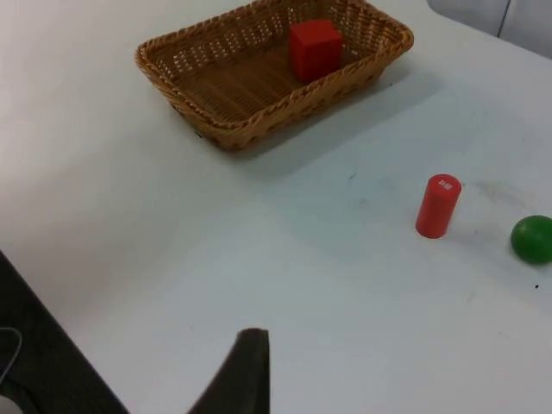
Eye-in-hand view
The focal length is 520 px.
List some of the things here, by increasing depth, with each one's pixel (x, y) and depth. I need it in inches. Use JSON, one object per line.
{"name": "red cylinder", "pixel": [442, 192], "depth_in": 18.1}
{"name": "green ball", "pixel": [531, 237], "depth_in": 18.2}
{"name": "red cube", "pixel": [315, 47], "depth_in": 23.7}
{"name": "brown wicker basket", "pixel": [228, 75], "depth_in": 25.8}

